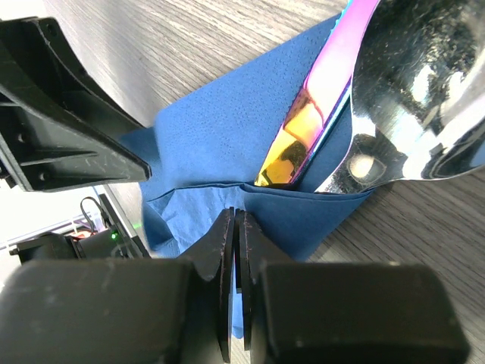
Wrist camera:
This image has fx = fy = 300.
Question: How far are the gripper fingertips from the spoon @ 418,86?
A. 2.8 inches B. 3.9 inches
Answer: B

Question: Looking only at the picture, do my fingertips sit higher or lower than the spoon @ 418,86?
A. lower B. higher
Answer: A

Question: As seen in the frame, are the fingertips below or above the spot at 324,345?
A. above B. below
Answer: A

